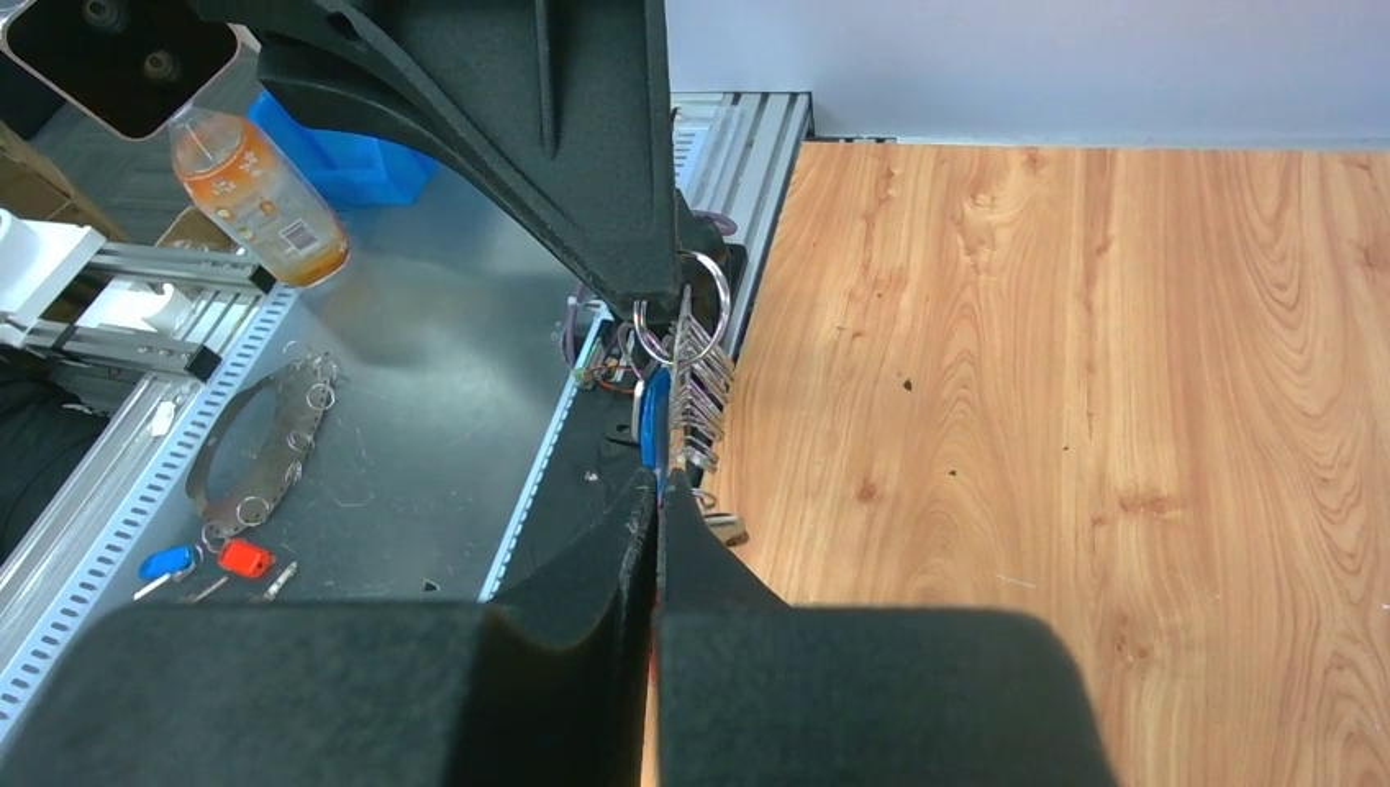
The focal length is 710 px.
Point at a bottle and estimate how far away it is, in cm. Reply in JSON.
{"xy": [243, 181], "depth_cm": 60.9}
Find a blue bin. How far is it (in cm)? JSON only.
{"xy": [364, 171], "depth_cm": 71.8}
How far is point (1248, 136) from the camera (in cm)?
60.6
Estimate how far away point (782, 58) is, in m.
0.686
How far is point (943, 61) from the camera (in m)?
0.637
